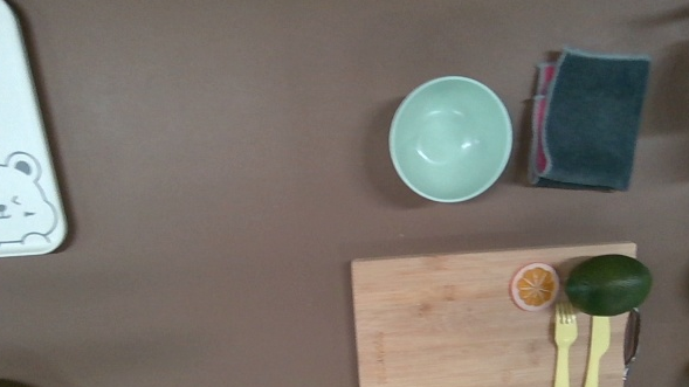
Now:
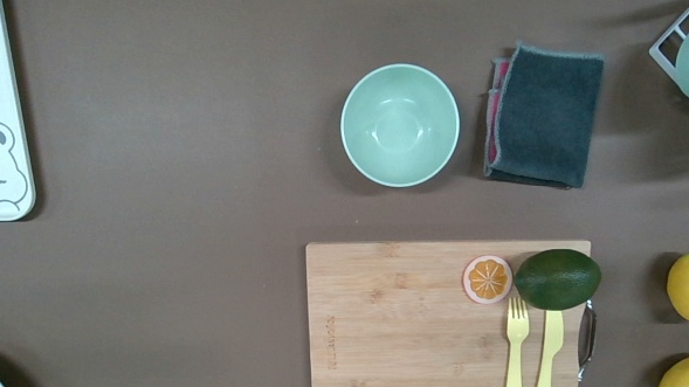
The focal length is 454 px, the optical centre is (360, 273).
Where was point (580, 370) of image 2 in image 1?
[625, 368]
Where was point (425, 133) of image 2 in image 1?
[472, 145]
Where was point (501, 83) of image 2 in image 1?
[547, 89]
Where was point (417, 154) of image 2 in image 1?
[463, 166]
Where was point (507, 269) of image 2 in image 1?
[554, 276]
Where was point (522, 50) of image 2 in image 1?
[568, 55]
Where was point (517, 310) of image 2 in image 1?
[565, 315]
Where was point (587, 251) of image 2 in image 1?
[633, 254]
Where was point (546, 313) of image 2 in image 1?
[593, 317]
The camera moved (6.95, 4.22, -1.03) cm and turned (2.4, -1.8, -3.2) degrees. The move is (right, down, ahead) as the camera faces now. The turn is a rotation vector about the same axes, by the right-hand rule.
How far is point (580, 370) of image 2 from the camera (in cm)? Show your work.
Match in image 1: (625, 368)
Lens distortion: small
Corrected for the turn = (625, 368) rotated by (-2.4, 1.8, 3.2) degrees = (641, 406)
Disparity in x = 641 − 580 = 61 px
Pixels from centre = 641 − 360 = 281 px
Depth = (focal length × move right − pixels from centre × move ahead) ÷ disparity = (454 × 6.95 − 281 × (-1.03)) ÷ 61 = (3155.3 − (-289.43)) ÷ 61 = 3444.73 ÷ 61 = 56.5 cm
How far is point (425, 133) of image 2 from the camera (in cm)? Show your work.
Match in image 1: (472, 145)
Lens distortion: small
Corrected for the turn = (472, 145) rotated by (-2.4, 1.8, 3.2) degrees = (492, 171)
Disparity in x = 492 − 425 = 67 px
Pixels from centre = 492 − 360 = 132 px
Depth = (focal length × move right − pixels from centre × move ahead) ÷ disparity = (454 × 6.95 − 132 × (-1.03)) ÷ 67 = (3155.3 − (-135.96)) ÷ 67 = 3291.26 ÷ 67 = 49.1 cm
